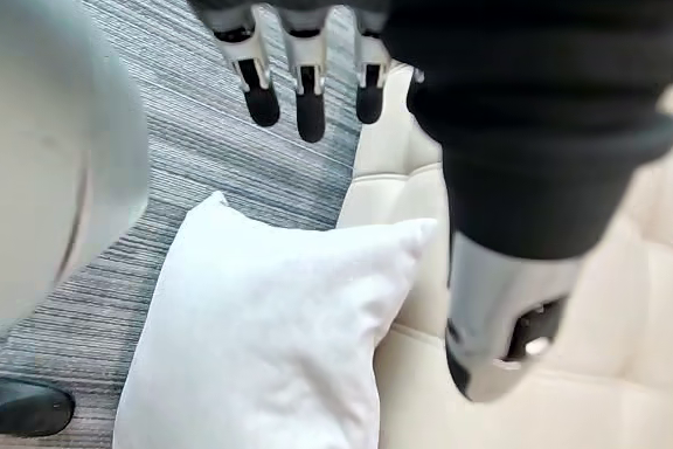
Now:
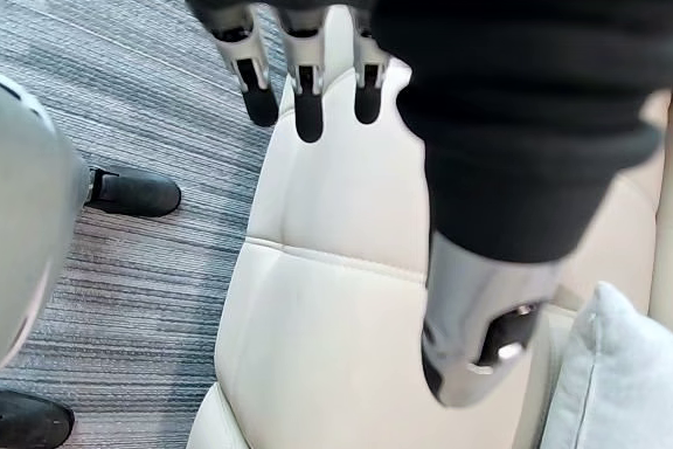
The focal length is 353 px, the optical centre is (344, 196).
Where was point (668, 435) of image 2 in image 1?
out of view
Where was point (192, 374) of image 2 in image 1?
hidden
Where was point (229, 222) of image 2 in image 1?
hidden
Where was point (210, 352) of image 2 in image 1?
hidden
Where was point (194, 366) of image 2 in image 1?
hidden
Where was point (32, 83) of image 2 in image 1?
hidden
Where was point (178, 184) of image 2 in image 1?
hidden
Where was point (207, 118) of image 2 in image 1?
[283, 173]
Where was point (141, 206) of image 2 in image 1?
hidden
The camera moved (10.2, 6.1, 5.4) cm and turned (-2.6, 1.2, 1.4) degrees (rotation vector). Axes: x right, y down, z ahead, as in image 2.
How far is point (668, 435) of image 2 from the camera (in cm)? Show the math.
Match in image 1: out of view, so can't triangulate
Depth by eye ~ 30.9 cm
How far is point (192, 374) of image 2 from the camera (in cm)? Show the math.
Match in image 1: hidden, so can't triangulate
Depth by eye ~ 56.5 cm
